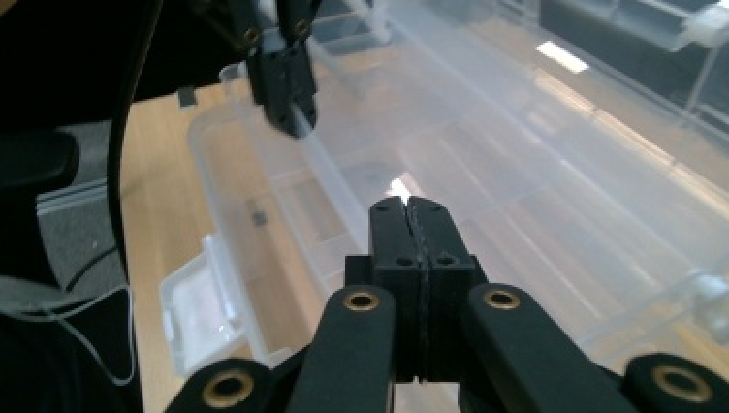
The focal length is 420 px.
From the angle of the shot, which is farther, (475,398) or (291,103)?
(291,103)

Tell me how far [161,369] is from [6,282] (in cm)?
18.4

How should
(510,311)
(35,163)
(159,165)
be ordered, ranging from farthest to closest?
(159,165) → (35,163) → (510,311)

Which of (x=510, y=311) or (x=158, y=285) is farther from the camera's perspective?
(x=158, y=285)

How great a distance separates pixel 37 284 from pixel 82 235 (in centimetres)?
95.7

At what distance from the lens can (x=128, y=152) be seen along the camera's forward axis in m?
0.466

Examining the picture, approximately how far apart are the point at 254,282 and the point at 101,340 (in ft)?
0.536

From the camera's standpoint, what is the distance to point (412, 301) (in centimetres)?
8.0

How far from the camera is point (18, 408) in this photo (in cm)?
27.6

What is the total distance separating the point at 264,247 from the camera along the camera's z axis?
0.373 metres

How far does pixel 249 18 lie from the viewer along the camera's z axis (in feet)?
0.557

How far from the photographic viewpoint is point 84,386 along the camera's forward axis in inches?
13.09

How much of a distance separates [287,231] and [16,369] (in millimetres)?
215

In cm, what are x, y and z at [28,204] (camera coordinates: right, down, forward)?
(-31.4, -0.2, 39.2)

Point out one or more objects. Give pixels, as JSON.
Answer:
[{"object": "thin clear plastic divider strip", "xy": [322, 163]}]

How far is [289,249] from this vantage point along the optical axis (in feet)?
1.216

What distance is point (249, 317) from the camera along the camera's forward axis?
0.717 feet

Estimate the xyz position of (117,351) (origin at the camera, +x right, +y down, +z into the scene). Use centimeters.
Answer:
(-22.0, 13.0, 37.6)
